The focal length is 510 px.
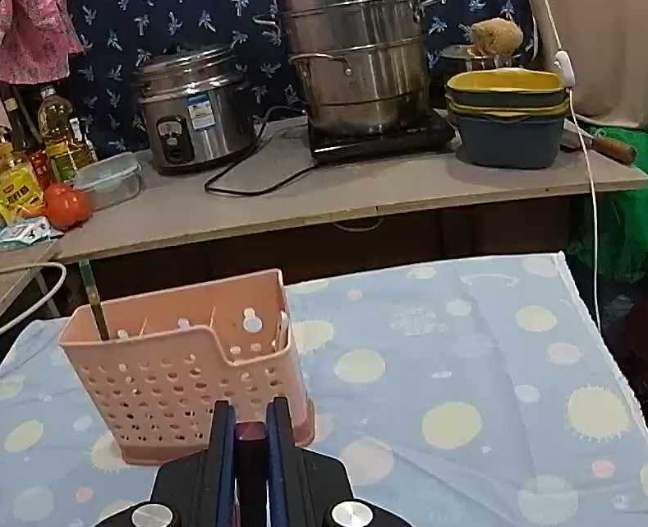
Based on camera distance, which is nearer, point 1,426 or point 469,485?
point 469,485

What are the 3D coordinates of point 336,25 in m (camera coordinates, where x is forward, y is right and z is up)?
(0.846, 0.033, 0.425)

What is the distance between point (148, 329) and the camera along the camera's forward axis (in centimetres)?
43.2

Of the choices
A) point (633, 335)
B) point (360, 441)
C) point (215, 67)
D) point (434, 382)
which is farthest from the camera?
point (215, 67)

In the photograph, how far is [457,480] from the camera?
0.368 metres

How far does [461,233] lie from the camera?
0.948 metres

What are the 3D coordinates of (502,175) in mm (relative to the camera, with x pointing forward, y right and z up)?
(825, 306, 150)

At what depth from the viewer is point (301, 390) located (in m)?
0.414

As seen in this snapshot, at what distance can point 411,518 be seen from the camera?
34.6 cm

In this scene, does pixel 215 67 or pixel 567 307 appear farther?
pixel 215 67

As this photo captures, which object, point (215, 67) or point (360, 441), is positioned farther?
point (215, 67)

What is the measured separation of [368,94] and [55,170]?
0.757 meters

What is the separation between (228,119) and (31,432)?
0.782 meters

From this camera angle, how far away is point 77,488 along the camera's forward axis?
16.13 inches

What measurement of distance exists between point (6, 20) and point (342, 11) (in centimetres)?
81.7

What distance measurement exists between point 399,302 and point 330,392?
16.4 cm

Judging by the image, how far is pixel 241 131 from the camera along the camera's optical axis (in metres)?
1.105

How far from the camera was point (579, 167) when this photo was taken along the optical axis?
2.693 feet

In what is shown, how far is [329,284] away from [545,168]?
464 mm

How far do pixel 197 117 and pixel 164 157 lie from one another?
121mm

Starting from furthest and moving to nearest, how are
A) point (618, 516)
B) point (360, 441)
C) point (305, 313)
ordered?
point (305, 313)
point (360, 441)
point (618, 516)

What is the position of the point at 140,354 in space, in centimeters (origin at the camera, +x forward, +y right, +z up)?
(36.8, -13.9, -7.0)

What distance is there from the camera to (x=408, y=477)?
38.0 centimetres
